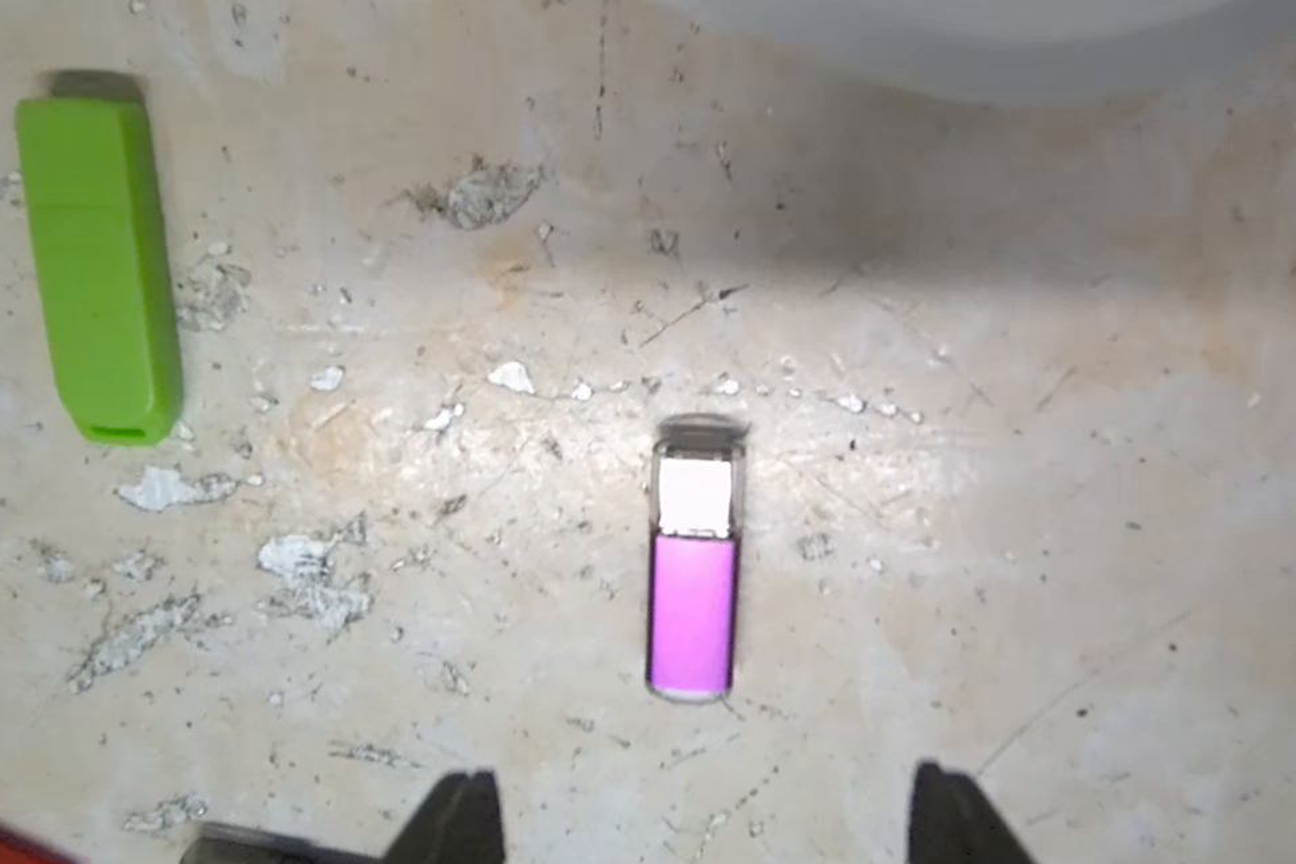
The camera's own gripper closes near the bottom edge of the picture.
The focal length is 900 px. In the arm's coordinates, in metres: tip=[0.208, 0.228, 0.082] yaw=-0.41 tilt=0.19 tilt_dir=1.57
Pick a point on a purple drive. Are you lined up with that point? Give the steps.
Purple drive: at (694, 446)
Going straight down, the gripper lands at: (704, 497)
Gap right in the image ~ -0.002 m
Gap up in the image ~ 0.007 m
Image right, in the arm's axes = (cos(yaw), sin(yaw)) = (cos(-0.41), sin(-0.41)) = (0.917, -0.399)
Image up, in the arm's axes = (-sin(yaw), cos(yaw)) = (0.399, 0.917)
Move = gap right * image right + gap up * image up = -0.002 * (0.917, -0.399) + 0.007 * (0.399, 0.917) = (0.001, 0.007) m
Goal = tip + move = (0.208, 0.228) + (0.001, 0.007) = (0.209, 0.235) m
Distance to move = sqrt(0.001**2 + 0.007**2) = 0.007 m
Lined up (within 0.02 m)? 0.007 < 0.02, so yes
